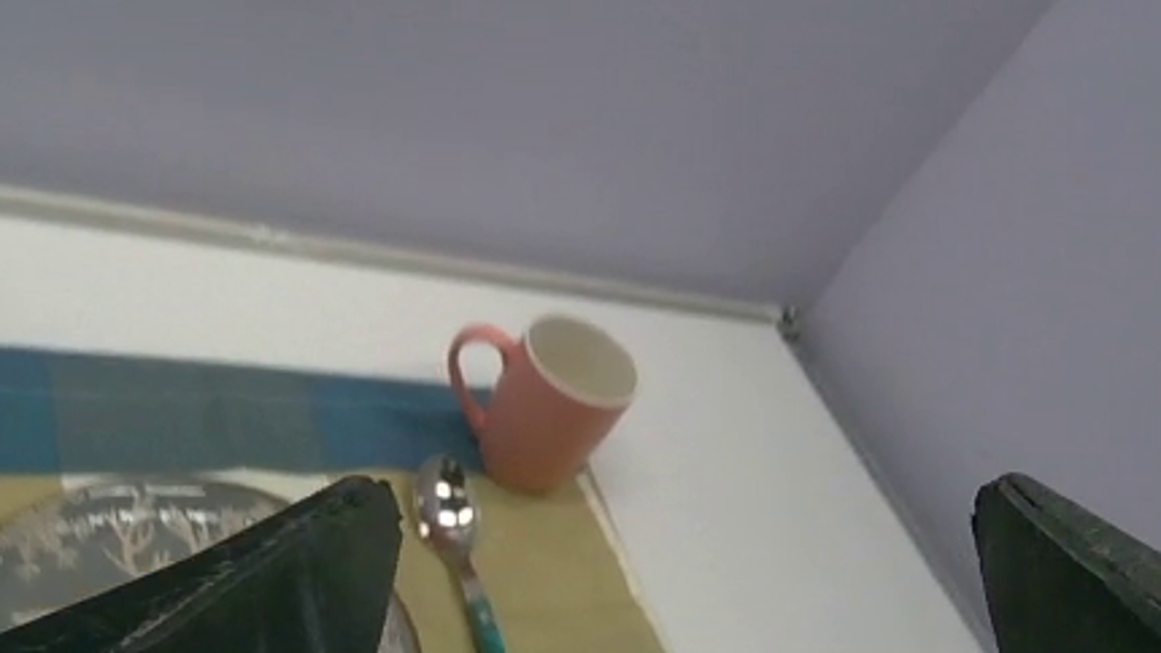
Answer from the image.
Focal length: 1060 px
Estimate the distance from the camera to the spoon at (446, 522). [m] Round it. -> 0.63m from the camera.
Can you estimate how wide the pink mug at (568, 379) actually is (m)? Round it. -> It's about 0.11m across.
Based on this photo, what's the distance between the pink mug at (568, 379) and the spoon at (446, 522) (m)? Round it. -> 0.12m or so.
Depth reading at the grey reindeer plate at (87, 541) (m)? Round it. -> Approximately 0.50m.
